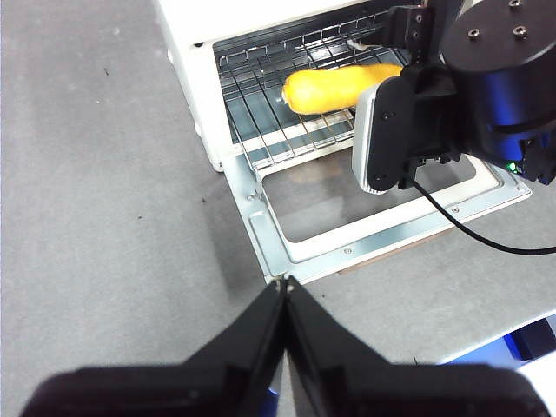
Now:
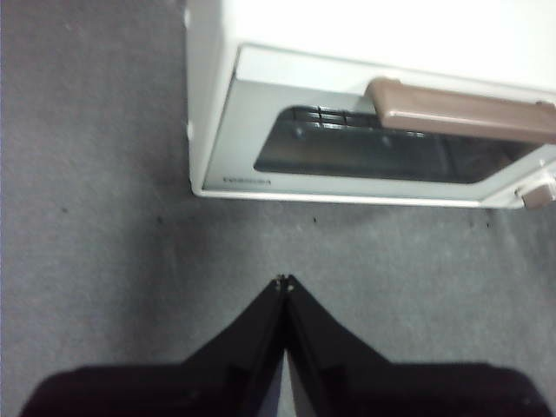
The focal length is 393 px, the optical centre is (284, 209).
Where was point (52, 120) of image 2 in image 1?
[111, 164]
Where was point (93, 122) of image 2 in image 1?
[137, 156]
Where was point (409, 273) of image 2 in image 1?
hidden
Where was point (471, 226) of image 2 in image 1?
hidden
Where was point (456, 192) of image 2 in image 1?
hidden
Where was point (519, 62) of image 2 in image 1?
out of view
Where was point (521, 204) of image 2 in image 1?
hidden
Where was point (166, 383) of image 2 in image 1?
on the gripper
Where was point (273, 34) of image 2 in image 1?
[202, 30]
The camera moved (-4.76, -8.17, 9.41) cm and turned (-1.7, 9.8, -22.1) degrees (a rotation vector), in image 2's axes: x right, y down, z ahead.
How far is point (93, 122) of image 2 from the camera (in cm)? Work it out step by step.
Same point in image 1: (137, 156)
Lens distortion: small
Without the rotation = (137, 156) rotated by (1.7, -9.8, 22.1) degrees = (92, 70)
Disparity in y = 70 − 122 = -52 px
Pixels from centre = 70 − 209 = -139 px
Depth = (focal length × move down − pixels from centre × move ahead) ÷ disparity = (393 × (-8.17) − (-139) × 9.41) ÷ (-52) = (-3210.81 − (-1307.99)) ÷ (-52) = -1902.82 ÷ (-52) = 36.6 cm
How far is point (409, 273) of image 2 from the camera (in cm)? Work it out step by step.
Same point in image 1: hidden, so can't triangulate
Depth ≈ 40.3 cm
